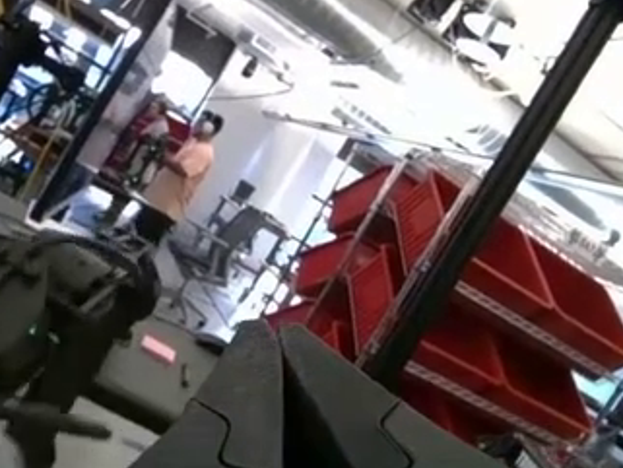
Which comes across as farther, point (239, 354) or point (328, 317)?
point (328, 317)

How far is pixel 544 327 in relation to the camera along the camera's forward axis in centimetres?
240.4

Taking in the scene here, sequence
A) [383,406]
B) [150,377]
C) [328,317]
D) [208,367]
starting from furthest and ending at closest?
[328,317]
[208,367]
[150,377]
[383,406]

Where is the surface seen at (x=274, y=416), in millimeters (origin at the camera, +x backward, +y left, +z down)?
(-69, 4, 20)

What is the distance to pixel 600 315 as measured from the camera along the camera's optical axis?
2.59 meters

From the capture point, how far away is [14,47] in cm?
101.9

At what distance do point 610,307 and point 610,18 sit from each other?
2013mm

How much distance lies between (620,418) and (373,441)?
3.80 m

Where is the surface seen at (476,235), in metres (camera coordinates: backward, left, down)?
(-0.839, -0.206, 0.003)

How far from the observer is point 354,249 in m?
2.59

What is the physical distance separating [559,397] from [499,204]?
2097mm

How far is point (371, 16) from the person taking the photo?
14.496 feet

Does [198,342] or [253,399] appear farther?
[198,342]

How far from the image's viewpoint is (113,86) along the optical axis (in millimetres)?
958

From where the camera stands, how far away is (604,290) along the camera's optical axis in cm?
262.0

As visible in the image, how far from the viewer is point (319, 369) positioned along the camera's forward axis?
0.08 meters

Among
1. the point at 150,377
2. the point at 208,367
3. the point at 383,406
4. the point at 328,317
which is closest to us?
the point at 383,406

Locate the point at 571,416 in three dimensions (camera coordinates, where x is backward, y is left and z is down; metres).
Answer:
(-2.599, -0.999, 0.713)

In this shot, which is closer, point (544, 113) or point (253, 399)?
point (253, 399)

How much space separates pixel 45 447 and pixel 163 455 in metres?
0.76

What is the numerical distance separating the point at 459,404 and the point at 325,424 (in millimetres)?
2518

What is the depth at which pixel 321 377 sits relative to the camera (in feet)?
0.27

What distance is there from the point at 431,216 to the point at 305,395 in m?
2.22
